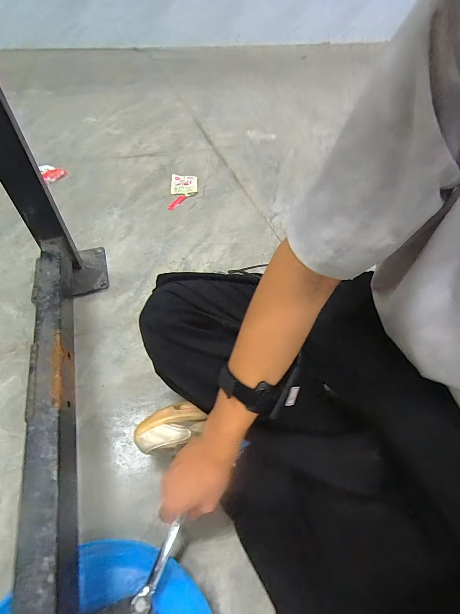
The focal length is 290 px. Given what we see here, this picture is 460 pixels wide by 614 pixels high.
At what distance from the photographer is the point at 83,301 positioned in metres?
0.646

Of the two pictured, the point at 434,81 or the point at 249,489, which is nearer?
the point at 434,81

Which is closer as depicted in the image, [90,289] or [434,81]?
[434,81]

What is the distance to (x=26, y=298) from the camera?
2.154ft

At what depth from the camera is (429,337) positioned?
0.264 meters

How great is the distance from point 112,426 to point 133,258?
42.9 centimetres

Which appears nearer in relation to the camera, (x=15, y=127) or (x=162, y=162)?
(x=15, y=127)

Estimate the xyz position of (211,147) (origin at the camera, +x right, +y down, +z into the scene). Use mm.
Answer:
(-76, -661, 1186)

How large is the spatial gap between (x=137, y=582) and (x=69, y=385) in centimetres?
26.8

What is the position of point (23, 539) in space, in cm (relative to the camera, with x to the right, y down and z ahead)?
(-20.9, 23.5, 29.0)

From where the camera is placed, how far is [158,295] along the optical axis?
39.2 centimetres

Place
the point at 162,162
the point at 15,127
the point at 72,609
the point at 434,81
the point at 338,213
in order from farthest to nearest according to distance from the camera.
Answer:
the point at 162,162
the point at 15,127
the point at 72,609
the point at 338,213
the point at 434,81

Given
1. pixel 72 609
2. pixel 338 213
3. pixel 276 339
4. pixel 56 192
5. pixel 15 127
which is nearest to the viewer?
pixel 338 213

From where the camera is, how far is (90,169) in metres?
1.044

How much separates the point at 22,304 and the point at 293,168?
3.274 feet

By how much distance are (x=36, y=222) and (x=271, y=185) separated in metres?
0.735

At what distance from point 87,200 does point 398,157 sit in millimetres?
927

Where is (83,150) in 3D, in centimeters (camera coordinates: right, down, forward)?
(-57.4, -61.0, 112.0)

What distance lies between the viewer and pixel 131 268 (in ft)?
2.395

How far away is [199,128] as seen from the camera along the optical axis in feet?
4.199

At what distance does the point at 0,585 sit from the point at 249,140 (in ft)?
4.650

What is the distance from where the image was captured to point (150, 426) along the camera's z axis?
0.391 metres

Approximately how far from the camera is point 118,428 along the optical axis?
48.1 cm
